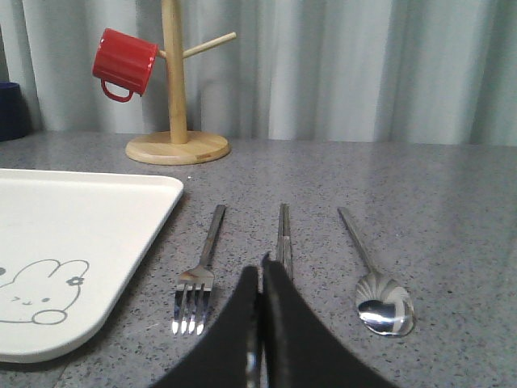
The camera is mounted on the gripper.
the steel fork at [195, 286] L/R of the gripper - left
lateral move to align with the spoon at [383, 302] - right 0.08m
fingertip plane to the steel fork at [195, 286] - 0.12m
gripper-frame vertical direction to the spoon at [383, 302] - down
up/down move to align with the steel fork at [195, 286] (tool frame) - down 0.08m
